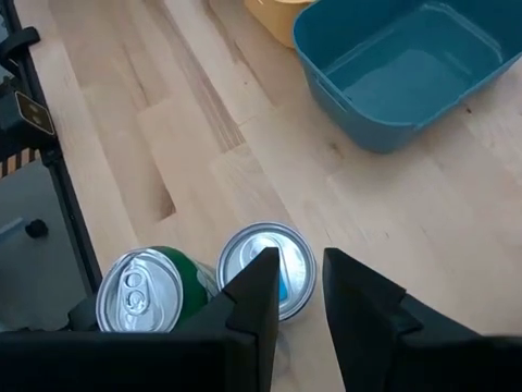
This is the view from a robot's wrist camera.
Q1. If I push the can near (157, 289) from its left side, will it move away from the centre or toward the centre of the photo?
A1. toward the centre

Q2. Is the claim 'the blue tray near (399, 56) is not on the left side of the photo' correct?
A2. yes

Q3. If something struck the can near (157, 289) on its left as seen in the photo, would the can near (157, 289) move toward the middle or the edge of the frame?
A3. the middle

